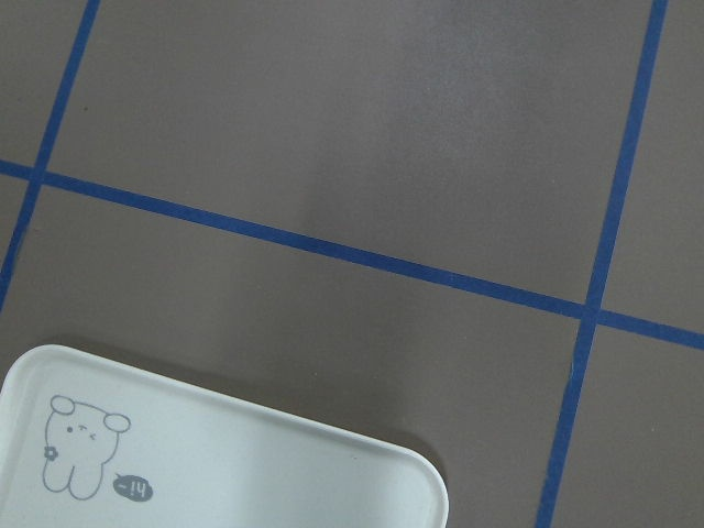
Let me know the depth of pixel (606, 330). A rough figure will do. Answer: 34 cm
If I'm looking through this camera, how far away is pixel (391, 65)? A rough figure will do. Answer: 36 cm
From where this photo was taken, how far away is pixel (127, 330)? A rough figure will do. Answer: 36 cm
